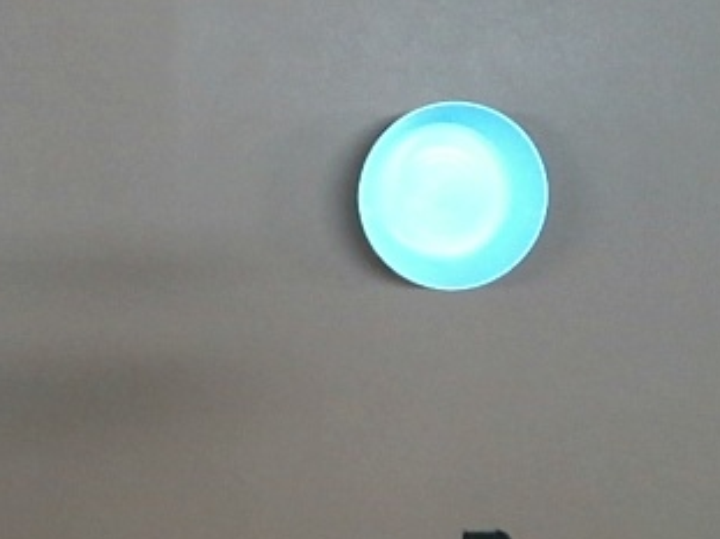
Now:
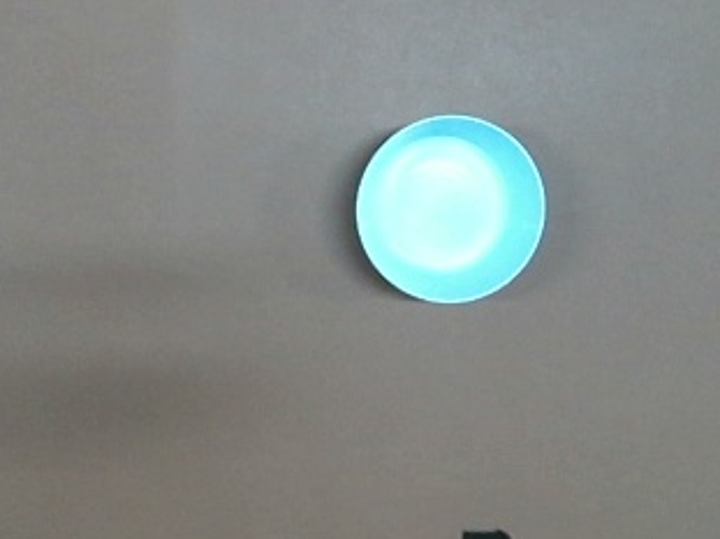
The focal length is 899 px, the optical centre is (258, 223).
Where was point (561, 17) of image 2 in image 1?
[565, 3]
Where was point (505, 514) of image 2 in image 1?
[506, 504]
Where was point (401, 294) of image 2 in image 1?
[403, 282]
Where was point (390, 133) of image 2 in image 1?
[392, 119]
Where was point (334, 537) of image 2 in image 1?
[335, 526]
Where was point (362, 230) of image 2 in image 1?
[364, 217]
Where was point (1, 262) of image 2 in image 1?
[1, 249]
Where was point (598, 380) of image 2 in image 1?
[600, 368]
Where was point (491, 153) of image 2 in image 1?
[494, 140]
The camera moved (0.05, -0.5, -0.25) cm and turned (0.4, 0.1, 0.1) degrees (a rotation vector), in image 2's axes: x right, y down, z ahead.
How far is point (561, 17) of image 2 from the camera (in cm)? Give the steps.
Match in image 1: (565, 3)
Lens distortion: small
Without the rotation = (565, 3) rotated by (-0.4, -0.1, -0.1) degrees = (562, 9)
Shift in y = 9 - 17 = -8 px, too small to triangulate
Depth by eye ≈ 60.1 cm
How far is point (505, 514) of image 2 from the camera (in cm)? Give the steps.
Match in image 1: (506, 504)
Lens distortion: small
Without the rotation = (506, 504) rotated by (-0.4, -0.1, -0.1) degrees = (505, 510)
Shift in y = 510 - 514 = -4 px, too small to triangulate
Depth by eye ≈ 63.1 cm
